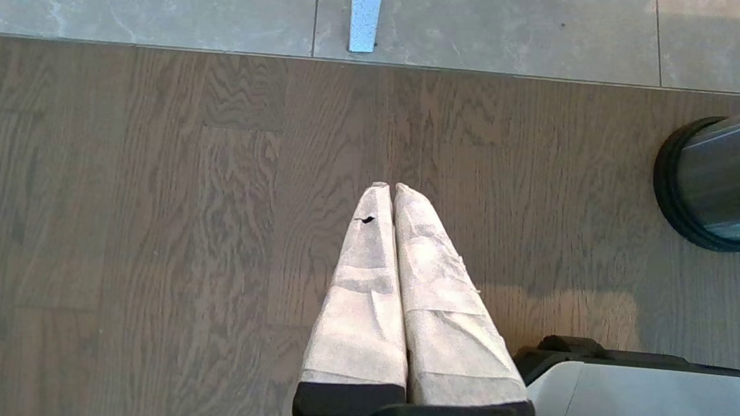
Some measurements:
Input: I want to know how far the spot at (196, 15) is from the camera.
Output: 73.4 cm
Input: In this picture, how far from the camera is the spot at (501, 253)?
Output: 71.4 cm
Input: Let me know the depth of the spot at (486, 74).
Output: 76.2 cm
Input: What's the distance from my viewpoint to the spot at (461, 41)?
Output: 77.0 cm
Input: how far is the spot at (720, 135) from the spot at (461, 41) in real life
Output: 41.9 cm
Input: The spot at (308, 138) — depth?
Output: 71.6 cm
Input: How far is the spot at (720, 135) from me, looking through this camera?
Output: 67.5 cm
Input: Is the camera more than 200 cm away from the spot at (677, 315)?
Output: no
